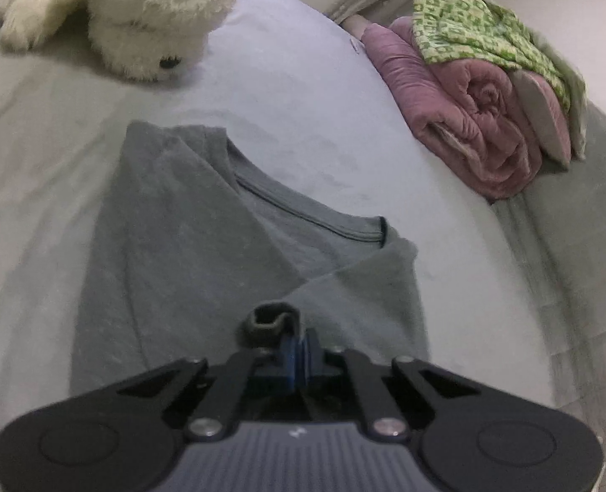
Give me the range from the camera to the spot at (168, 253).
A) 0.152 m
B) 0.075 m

A

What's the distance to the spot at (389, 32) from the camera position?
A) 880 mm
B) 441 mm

A

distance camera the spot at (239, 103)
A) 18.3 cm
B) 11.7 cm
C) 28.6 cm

C

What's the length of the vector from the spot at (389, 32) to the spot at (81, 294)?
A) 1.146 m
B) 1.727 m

A

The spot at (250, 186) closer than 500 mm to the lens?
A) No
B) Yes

B

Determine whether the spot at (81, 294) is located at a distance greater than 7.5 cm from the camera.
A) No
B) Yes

B

